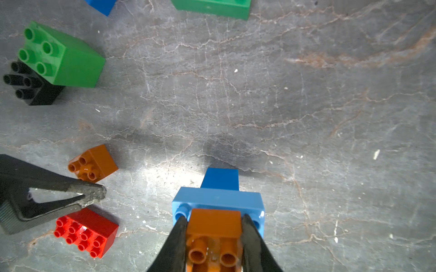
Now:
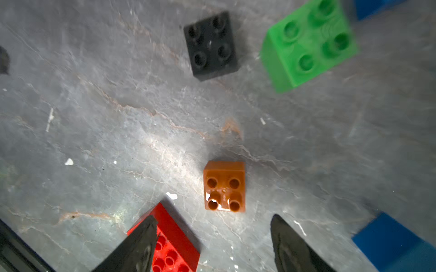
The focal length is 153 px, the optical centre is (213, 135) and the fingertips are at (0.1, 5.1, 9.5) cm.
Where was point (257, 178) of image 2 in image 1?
[117, 150]
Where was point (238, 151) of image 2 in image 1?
[97, 138]
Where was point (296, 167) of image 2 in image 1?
[133, 129]
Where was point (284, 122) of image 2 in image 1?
[109, 103]
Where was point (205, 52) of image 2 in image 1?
[21, 88]
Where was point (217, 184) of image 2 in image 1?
[75, 167]
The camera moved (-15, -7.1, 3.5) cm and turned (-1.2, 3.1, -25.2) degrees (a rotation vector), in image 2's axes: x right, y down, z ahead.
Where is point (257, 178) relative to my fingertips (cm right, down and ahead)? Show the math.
Match in image 1: (117, 150)
Lens distortion: small
Without the rotation = (117, 150) rotated by (1.2, -3.1, 25.2) degrees = (109, 102)
Disparity in x = 109 − 257 = -148 px
Pixels from centre = 109 − 213 = -104 px
Depth = (focal length × move right − pixels from centre × move ahead) / disparity = (153 × (-15) − (-104) × 3.5) / (-148) = (-2295 − (-364)) / (-148) = -1931 / (-148) = 13.0 cm
Right of the camera ≈ 3.8 cm
Down from the camera ≈ 3.4 cm
Offset = (right, down, depth) − fingertips = (3.8, 3.4, 13.0) − (0.1, 5.1, 9.5) = (3.7, -1.7, 3.5) cm
Between the fingers? no
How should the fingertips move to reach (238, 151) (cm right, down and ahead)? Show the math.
Match in image 1: (97, 138)
Lens distortion: small
Without the rotation = (97, 138) rotated by (1.2, -3.1, 25.2) degrees = (94, 81)
Disparity in x = 94 − 238 = -144 px
Pixels from centre = 94 − 213 = -119 px
Depth = (focal length × move right − pixels from centre × move ahead) / disparity = (153 × (-15) − (-119) × 3.5) / (-144) = (-2295 − (-416.5)) / (-144) = -1878.5 / (-144) = 13.0 cm
Right of the camera = (x − centre x) × depth / focal length = (238 − 213) × 13.0 / 153 = 2.1 cm
Down from the camera = (y − centre y) × depth / focal length = (151 − 135) × 13.0 / 153 = 1.4 cm
Offset = (right, down, depth) − fingertips = (2.1, 1.4, 13.0) − (0.1, 5.1, 9.5) = (2.0, -3.7, 3.5) cm
Between the fingers? no
